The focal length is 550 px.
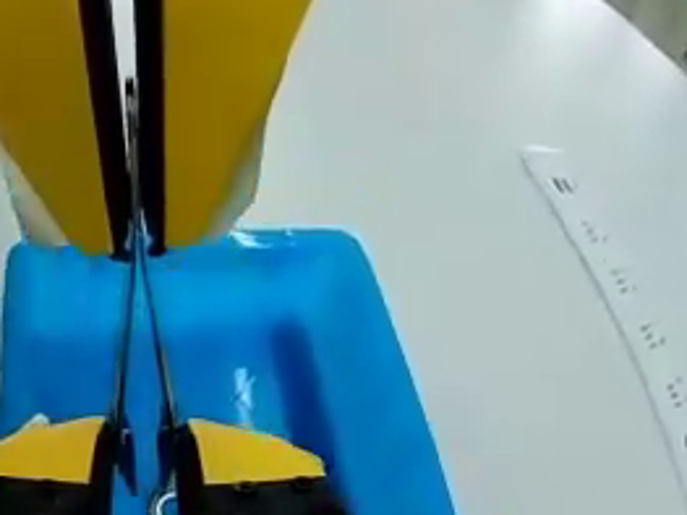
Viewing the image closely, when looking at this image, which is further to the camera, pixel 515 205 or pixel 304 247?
pixel 515 205

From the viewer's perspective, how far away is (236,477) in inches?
3.41

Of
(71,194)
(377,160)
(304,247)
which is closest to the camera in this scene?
(71,194)

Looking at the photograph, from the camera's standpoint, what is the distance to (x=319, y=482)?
88 mm

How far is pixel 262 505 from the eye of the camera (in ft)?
0.265

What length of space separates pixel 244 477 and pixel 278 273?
4.73 inches

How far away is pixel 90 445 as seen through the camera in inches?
3.42

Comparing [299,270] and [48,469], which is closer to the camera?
[48,469]

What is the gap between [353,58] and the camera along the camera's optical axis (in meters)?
0.401

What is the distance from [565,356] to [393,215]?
124 mm

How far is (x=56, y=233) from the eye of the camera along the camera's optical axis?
57 millimetres

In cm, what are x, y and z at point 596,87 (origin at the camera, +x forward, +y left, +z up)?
(54.8, -29.2, 16.5)

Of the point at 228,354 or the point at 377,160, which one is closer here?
the point at 228,354

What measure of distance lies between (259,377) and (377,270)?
8.7 centimetres

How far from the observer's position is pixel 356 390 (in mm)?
192

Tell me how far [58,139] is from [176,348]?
0.164 meters

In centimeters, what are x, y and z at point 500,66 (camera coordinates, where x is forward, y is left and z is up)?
(48.5, -15.6, 16.6)

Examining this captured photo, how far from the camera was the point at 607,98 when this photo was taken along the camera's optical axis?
537 mm

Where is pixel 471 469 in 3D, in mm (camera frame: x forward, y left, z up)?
(221, -60, -89)

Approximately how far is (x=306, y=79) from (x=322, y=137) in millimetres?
62

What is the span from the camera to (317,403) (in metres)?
0.209

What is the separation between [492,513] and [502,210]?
18.7 cm

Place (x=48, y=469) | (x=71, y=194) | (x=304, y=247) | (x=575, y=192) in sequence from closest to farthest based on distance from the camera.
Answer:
(x=71, y=194)
(x=48, y=469)
(x=304, y=247)
(x=575, y=192)
